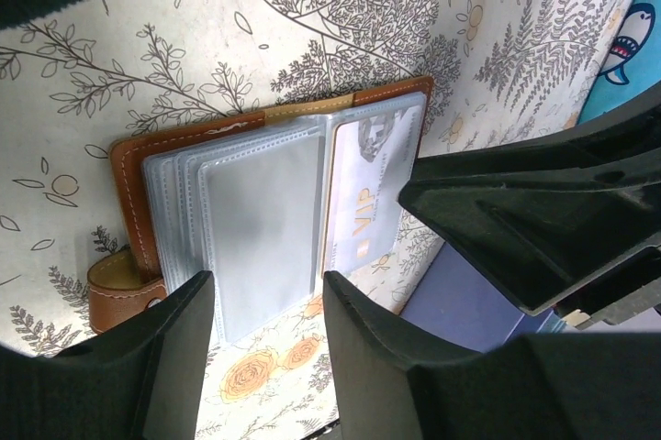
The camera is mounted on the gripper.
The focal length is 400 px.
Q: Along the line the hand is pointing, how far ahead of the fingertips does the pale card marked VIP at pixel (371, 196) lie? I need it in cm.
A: 5.6 cm.
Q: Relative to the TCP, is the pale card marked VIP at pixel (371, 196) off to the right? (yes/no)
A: Yes.
